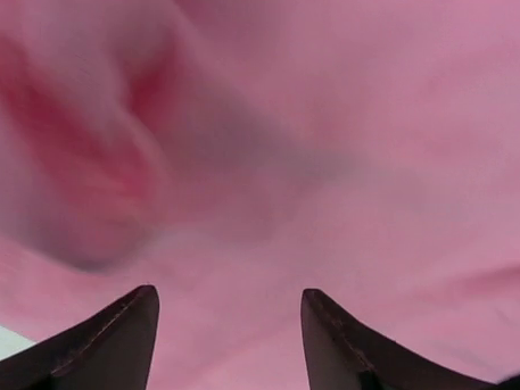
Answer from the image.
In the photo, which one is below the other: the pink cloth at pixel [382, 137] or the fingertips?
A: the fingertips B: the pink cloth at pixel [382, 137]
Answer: A
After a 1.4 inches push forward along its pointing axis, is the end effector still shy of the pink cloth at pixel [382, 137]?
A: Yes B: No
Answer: A
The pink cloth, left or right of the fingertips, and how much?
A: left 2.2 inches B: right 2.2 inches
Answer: B
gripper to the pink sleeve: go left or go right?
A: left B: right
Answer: A
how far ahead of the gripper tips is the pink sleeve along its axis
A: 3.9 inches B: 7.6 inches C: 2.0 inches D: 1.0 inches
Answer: C
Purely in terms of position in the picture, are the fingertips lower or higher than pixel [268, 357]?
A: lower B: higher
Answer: B
